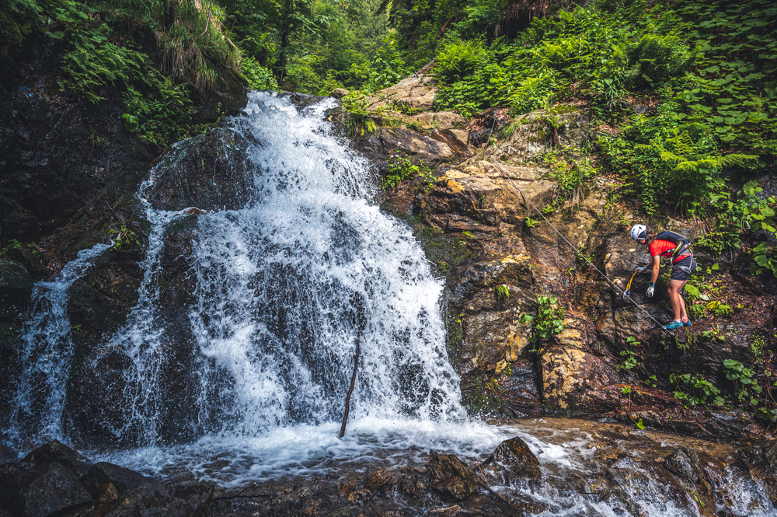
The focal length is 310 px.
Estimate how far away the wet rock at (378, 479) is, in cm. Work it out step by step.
Endpoints: (365, 488), (388, 471)
Physical span ≈ 33.9 cm
Span in the image = sqrt((388 - 365)^2 + (488 - 471)^2) = 29 px
Depth = focal length * physical span / span in the image = 310 * 33.9 / 29 = 362.4 cm
